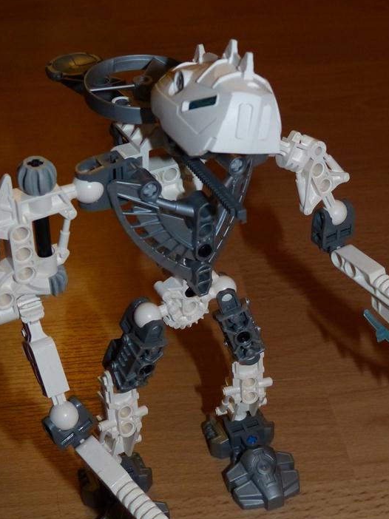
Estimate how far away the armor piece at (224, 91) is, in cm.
26.0
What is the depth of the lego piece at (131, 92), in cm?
31.6
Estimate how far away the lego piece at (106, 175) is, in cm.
29.4
